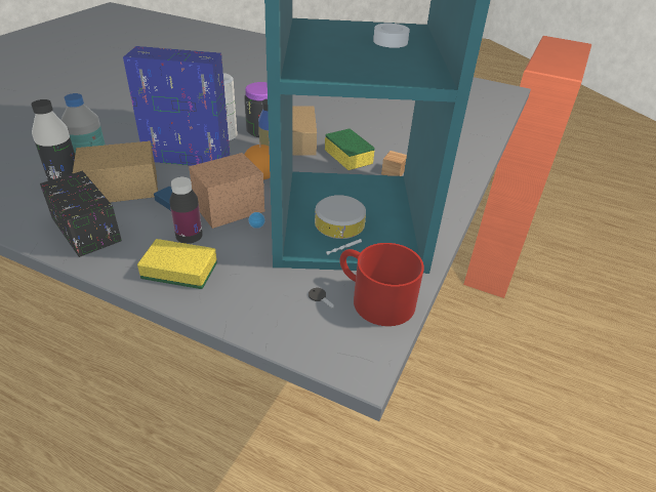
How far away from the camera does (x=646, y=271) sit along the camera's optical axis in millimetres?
2340

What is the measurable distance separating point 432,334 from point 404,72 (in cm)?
145.9

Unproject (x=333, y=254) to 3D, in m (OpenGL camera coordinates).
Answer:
(0.009, -0.014, -0.832)

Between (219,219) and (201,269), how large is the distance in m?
0.146

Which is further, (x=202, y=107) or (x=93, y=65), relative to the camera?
(x=93, y=65)

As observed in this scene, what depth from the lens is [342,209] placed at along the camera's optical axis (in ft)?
2.851

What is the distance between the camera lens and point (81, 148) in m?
0.952

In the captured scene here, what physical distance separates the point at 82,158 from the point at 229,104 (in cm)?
31.2

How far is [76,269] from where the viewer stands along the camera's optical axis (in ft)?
2.635

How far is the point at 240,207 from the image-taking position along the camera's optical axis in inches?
35.58

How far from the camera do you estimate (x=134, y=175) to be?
923 millimetres

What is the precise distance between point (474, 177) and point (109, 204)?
0.687m

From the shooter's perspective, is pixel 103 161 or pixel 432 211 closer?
pixel 432 211

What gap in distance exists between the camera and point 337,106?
1302 mm

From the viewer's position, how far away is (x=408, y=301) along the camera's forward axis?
0.719m

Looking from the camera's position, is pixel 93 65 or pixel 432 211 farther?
pixel 93 65

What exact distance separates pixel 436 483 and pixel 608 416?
0.660 m

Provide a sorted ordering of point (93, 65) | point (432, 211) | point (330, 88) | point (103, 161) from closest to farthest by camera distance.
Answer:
point (330, 88) → point (432, 211) → point (103, 161) → point (93, 65)

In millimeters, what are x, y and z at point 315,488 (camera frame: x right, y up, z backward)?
(-37, -700, -1516)

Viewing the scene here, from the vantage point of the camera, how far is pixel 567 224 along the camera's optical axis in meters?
2.589

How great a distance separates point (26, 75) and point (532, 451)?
181.0 cm

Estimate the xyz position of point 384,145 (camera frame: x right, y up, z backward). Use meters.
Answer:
(0.125, 0.222, -1.156)

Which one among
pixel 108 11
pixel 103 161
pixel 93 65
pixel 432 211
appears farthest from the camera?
pixel 108 11
